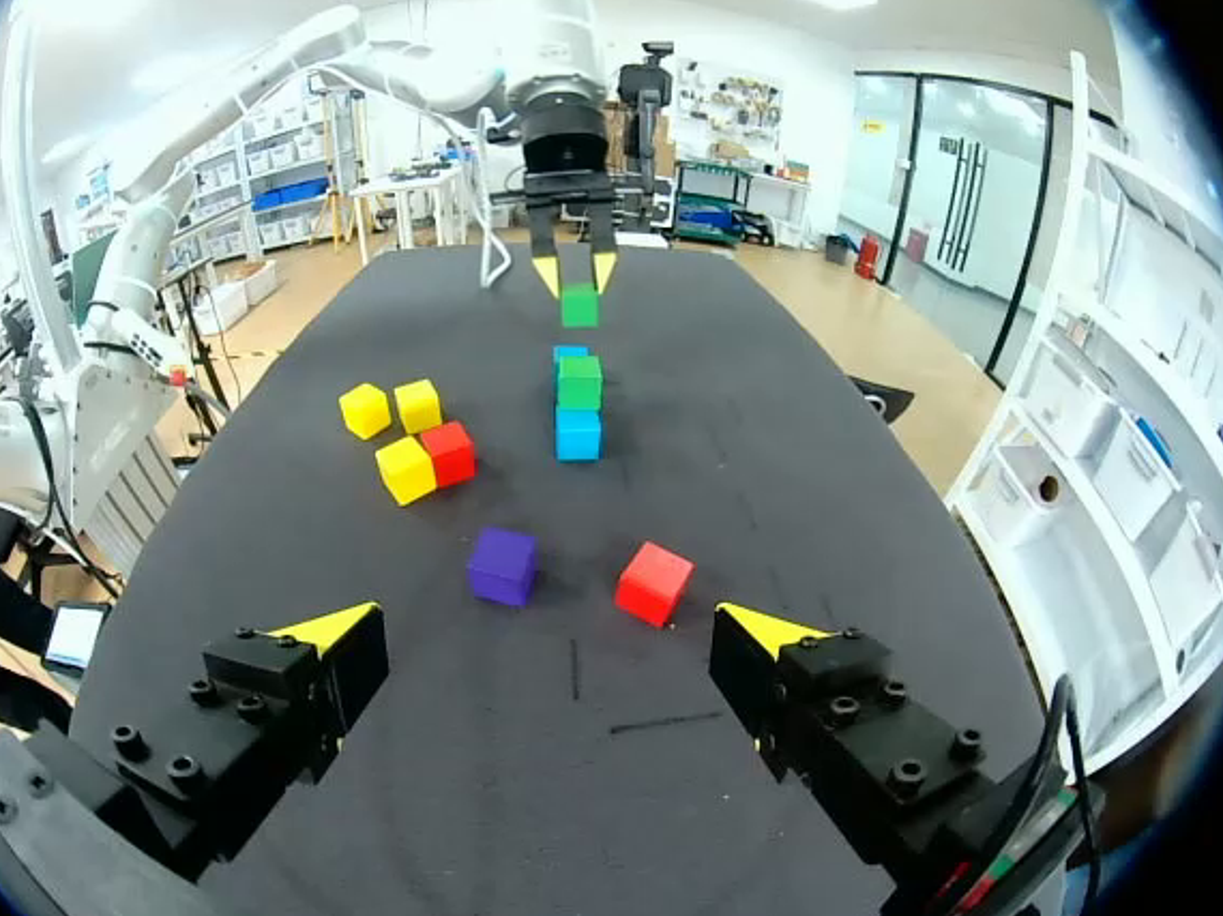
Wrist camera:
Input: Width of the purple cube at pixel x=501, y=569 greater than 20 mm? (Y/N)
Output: Y
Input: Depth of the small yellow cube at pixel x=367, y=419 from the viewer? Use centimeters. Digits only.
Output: 34.3
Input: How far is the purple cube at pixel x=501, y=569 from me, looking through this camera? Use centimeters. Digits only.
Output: 22.7
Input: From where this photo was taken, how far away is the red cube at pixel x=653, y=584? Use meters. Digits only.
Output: 0.220
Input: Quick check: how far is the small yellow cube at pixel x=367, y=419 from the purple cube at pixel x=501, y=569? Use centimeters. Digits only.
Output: 19.3
